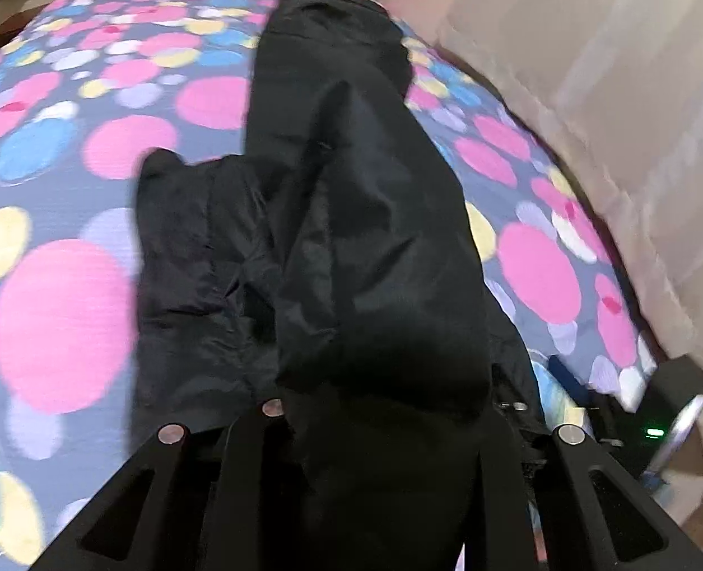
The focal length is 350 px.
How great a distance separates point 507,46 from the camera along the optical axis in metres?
0.68

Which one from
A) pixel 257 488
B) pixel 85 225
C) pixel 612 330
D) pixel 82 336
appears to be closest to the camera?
pixel 257 488

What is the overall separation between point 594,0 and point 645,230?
526mm

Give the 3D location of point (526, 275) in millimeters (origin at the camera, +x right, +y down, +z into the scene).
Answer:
(244, -11, 439)

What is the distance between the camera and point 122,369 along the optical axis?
0.25 m

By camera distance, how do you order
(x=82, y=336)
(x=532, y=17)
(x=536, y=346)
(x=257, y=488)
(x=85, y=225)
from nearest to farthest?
1. (x=257, y=488)
2. (x=82, y=336)
3. (x=85, y=225)
4. (x=536, y=346)
5. (x=532, y=17)

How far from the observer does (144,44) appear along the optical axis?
50.7 centimetres

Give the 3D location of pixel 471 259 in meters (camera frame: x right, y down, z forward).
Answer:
(0.037, -0.008, 0.103)

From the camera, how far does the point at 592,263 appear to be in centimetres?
51.2

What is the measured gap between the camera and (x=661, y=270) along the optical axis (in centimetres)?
40.6

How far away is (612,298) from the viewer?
1.587 ft

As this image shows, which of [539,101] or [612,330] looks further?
[539,101]

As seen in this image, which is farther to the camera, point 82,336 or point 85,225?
point 85,225

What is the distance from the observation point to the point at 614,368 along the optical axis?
404 millimetres

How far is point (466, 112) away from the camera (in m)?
0.69

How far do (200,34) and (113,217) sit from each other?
564mm

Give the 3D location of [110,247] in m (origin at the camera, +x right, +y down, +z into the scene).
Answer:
(-0.251, -0.034, 0.294)

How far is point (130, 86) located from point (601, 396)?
0.74 metres

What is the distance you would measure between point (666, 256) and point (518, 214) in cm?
28.7

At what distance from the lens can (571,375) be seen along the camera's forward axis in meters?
0.24

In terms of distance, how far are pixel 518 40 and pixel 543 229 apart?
55.3 centimetres

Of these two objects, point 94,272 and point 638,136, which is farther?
point 638,136

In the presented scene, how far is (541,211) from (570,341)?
0.851 feet
